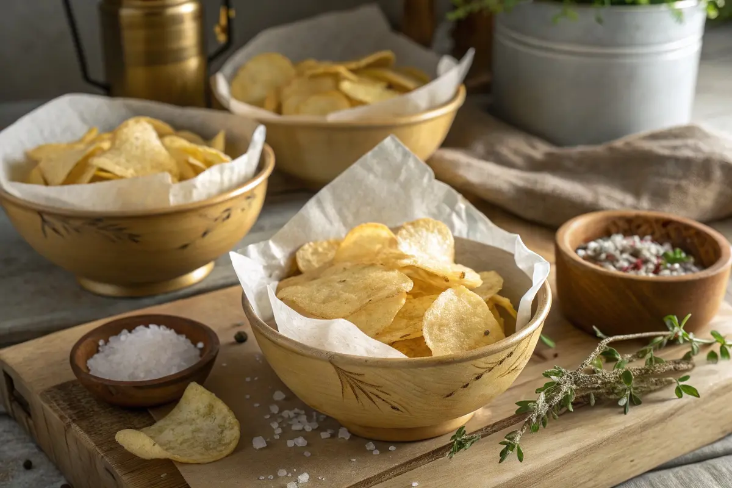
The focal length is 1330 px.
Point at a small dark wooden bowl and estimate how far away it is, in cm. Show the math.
Location: (146, 386)
Opposite edges: (74, 371), (218, 351)
Size in pixels = √((218 - 74)² + (371 - 351)²) = 145 px
True size ≈ 7.4 cm
Depth = focal length · true size / size in pixels = 1330 · 7.4 / 145 = 67.9 cm
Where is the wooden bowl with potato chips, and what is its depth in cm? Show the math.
Location: (409, 319)
Opposite edges: (257, 340), (545, 318)
Size in pixels = √((545 - 257)² + (340 - 318)²) = 289 px
True size ≈ 14.0 cm
Depth = focal length · true size / size in pixels = 1330 · 14.0 / 289 = 64.4 cm
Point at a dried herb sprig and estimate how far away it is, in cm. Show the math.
Location: (607, 381)
Opposite edges: (449, 454), (718, 333)
Size in pixels = √((718 - 449)² + (454 - 333)²) = 295 px
True size ≈ 15.0 cm
Depth = focal length · true size / size in pixels = 1330 · 15.0 / 295 = 67.6 cm
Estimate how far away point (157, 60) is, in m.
0.943
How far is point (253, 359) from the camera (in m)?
0.729
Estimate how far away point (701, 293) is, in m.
0.725
